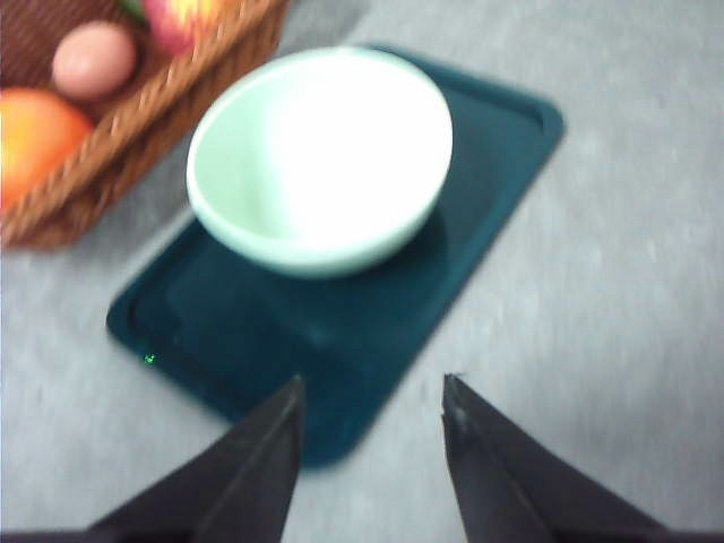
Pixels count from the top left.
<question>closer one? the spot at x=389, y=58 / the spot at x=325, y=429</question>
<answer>the spot at x=325, y=429</answer>
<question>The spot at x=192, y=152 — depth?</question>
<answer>26.1 centimeters</answer>
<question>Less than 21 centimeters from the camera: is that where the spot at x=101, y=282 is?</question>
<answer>no</answer>
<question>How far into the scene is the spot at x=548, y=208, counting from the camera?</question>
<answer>29.5 centimeters</answer>
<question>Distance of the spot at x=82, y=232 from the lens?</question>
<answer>32.6 centimeters</answer>
